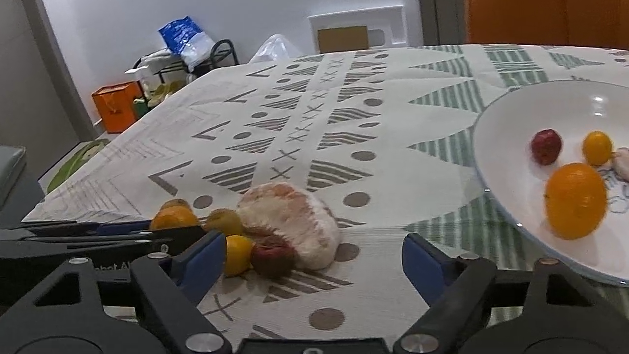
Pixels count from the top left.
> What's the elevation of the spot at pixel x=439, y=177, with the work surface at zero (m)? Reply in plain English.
It's 0.000 m up.
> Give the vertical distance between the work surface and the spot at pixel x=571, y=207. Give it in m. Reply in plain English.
Its height is 0.031 m.
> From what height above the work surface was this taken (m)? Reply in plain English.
The camera is at 0.167 m.
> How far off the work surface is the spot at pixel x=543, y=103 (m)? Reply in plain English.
Its height is 0.028 m.
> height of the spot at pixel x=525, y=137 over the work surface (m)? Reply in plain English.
It's 0.016 m up.
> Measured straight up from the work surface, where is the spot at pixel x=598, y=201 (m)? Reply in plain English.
Its height is 0.033 m.
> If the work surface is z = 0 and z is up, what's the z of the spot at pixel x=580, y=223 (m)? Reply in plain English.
It's 0.024 m up.
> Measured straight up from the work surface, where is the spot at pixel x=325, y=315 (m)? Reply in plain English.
It's 0.000 m up.
